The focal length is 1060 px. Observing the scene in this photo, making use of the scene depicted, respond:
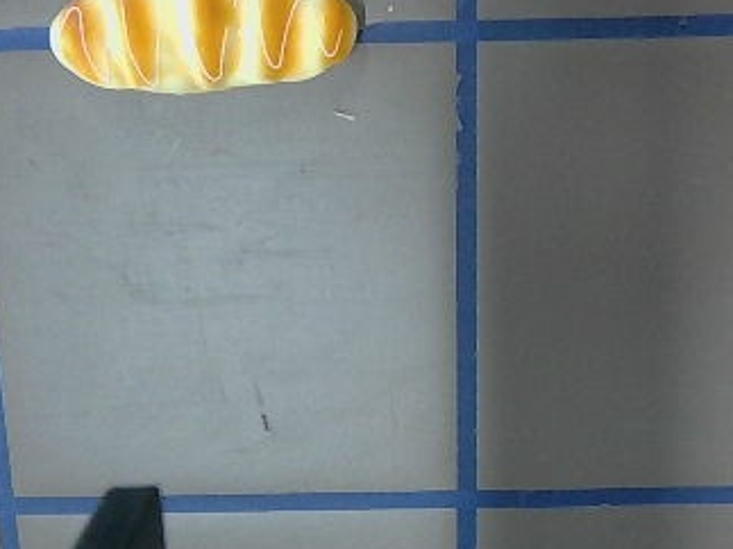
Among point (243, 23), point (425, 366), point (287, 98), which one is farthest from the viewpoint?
point (425, 366)

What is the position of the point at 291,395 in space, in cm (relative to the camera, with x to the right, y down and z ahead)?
(-3.8, 6.1, 54.0)

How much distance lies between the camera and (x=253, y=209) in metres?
0.52

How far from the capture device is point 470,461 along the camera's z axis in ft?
1.79

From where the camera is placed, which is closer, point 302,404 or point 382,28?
point 382,28

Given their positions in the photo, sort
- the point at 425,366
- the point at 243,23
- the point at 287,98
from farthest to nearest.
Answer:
the point at 425,366 > the point at 287,98 > the point at 243,23

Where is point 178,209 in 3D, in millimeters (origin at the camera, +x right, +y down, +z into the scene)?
(-91, -31, 516)

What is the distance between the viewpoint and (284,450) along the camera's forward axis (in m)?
0.55

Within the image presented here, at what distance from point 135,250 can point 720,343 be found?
0.29 m

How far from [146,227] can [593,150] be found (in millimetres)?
218

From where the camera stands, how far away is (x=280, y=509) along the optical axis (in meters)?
0.56

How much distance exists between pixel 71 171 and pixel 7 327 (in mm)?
88

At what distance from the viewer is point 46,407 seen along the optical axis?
547 mm

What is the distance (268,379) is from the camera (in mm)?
538

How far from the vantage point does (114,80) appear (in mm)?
472

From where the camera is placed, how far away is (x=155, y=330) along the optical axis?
1.750 feet

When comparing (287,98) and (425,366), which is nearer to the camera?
(287,98)

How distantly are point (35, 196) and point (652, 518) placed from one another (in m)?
0.35

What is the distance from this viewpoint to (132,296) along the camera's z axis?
529mm

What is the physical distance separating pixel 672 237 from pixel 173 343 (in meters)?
0.25

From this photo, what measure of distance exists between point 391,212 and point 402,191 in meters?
0.01

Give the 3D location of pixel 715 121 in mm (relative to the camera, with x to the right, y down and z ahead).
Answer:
(165, -72, 493)

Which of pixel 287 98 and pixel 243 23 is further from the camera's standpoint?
pixel 287 98
